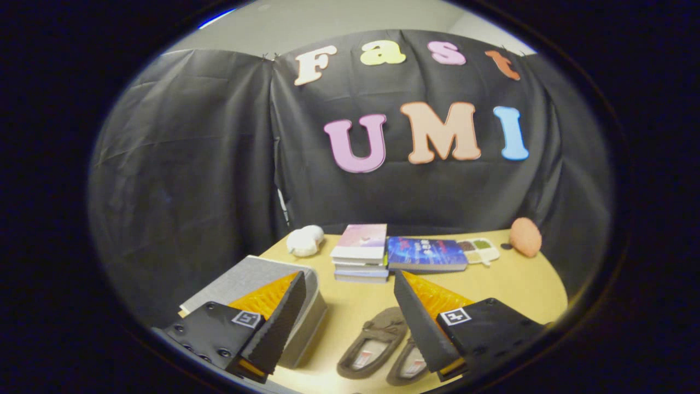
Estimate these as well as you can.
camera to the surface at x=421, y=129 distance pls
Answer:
Roughly 70.4 cm.
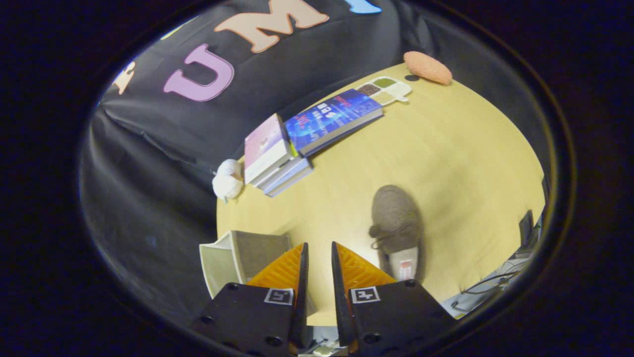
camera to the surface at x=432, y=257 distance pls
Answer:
Roughly 22.4 cm.
